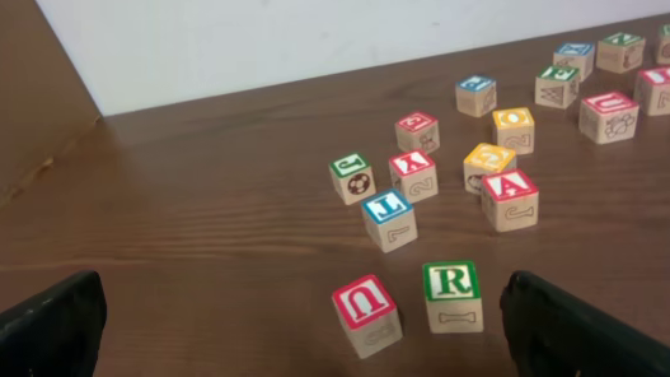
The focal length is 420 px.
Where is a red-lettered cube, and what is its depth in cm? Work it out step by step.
Pixel: (609, 110)
Opposite edges: (608, 93), (608, 142)
Apparent size = 142 - 93 = 49 px
True size ≈ 4.1 cm
Distance from the camera = focal length * true size / apparent size = 420 * 4.1 / 49 = 35.1 cm
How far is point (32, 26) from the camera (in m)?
0.632
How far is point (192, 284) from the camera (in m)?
0.335
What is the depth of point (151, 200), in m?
0.459
